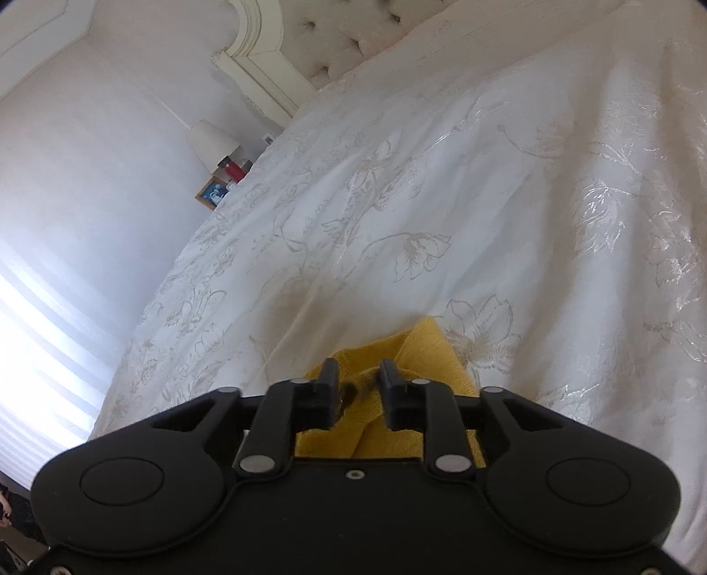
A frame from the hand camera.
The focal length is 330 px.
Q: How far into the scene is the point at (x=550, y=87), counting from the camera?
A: 21.9 centimeters
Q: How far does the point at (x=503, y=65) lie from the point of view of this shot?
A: 28.4 centimeters
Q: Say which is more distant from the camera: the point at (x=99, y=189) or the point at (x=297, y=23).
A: The point at (x=99, y=189)
